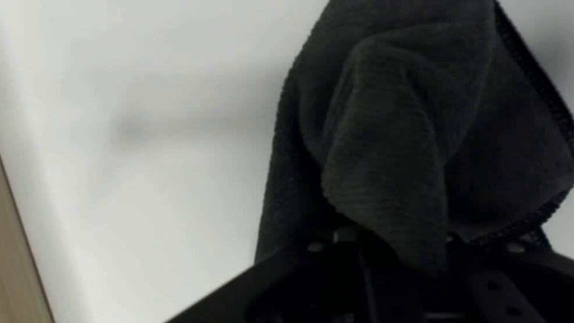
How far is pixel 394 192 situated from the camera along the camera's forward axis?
11.2 cm

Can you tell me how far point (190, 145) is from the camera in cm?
17.5

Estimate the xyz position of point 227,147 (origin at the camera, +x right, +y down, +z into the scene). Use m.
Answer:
(-0.024, -0.006, 0.174)

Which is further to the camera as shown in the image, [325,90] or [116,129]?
[116,129]

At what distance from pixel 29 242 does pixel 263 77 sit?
12.2cm

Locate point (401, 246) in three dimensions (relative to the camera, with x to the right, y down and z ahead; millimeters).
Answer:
(30, 22, 109)

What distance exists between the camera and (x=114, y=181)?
0.179 m

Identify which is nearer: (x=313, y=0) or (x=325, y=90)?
(x=325, y=90)

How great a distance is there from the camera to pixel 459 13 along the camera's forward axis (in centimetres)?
12.5

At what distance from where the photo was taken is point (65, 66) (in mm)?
172

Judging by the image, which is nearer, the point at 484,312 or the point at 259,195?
the point at 484,312

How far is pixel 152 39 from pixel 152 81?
16mm

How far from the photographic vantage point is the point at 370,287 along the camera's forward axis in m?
0.095

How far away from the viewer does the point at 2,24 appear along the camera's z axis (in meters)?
0.170

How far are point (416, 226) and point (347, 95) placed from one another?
0.042m

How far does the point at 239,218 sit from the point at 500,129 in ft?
0.345

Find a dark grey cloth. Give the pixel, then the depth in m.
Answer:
[396,105], 0.114 m

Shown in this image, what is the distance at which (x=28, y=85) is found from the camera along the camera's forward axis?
17.4cm
